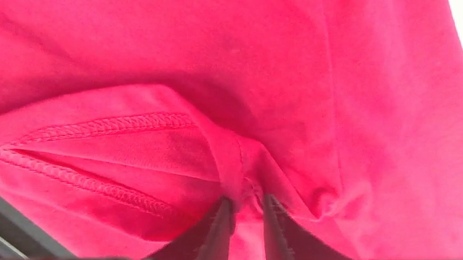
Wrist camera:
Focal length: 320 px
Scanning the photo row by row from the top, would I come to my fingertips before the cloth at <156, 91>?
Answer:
no
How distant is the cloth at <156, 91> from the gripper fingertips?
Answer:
63 millimeters
